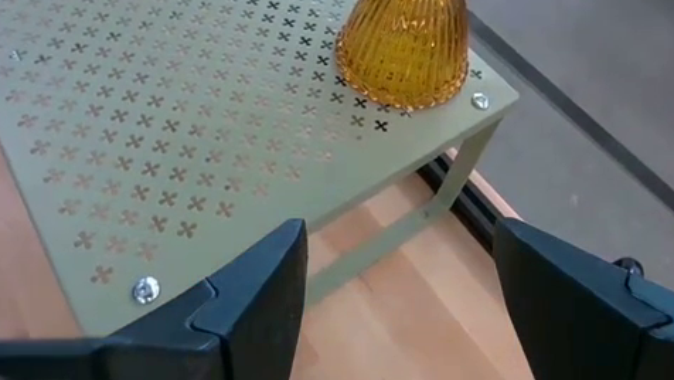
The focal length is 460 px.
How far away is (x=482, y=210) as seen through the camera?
0.337 meters

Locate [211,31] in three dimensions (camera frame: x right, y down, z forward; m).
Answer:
(-0.064, -0.081, 0.236)

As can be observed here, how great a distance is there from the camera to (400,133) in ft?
0.703

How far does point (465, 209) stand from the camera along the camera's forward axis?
0.339 meters

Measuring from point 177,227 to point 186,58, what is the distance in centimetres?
9.0

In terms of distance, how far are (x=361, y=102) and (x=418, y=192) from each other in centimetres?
15.4

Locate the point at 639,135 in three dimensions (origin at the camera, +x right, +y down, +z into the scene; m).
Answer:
(1.062, -0.190, 1.537)

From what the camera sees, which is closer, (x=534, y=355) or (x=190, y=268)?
(x=534, y=355)

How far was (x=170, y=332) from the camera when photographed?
6.2 centimetres

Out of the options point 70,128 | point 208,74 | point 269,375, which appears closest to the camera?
point 269,375

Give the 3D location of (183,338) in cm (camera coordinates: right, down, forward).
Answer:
(-1.9, 1.8, 6.0)

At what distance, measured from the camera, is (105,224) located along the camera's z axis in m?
0.181

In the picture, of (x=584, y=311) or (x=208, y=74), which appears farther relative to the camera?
(x=208, y=74)

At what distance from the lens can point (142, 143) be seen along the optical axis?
0.656ft

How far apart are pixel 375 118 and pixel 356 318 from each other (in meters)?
0.149

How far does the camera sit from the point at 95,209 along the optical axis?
0.184m

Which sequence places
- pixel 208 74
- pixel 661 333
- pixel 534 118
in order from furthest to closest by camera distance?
pixel 534 118
pixel 208 74
pixel 661 333

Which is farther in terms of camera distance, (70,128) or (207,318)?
(70,128)

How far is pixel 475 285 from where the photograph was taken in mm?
325

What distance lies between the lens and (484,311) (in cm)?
31.6

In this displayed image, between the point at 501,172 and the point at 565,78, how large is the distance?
539 mm

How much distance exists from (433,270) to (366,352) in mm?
74

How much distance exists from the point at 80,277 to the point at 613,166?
164.0 cm
